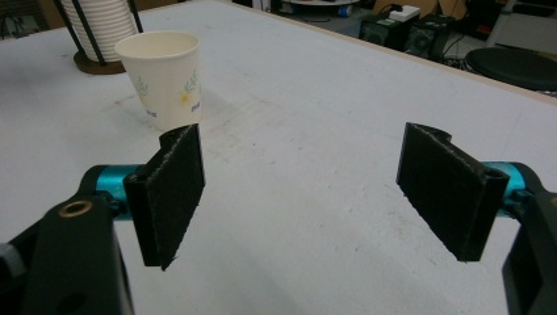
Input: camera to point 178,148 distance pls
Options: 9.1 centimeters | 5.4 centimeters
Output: 9.1 centimeters
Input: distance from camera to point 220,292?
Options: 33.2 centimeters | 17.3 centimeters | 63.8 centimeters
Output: 17.3 centimeters
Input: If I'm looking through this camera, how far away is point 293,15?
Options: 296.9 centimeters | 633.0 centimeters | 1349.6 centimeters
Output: 296.9 centimeters
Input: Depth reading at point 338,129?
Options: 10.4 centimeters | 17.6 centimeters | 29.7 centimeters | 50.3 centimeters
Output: 29.7 centimeters
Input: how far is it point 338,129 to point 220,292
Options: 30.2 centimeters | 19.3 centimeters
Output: 19.3 centimeters
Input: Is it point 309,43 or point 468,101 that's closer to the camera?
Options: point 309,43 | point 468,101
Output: point 468,101
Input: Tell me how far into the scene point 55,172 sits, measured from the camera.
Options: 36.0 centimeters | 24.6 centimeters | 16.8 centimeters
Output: 24.6 centimeters
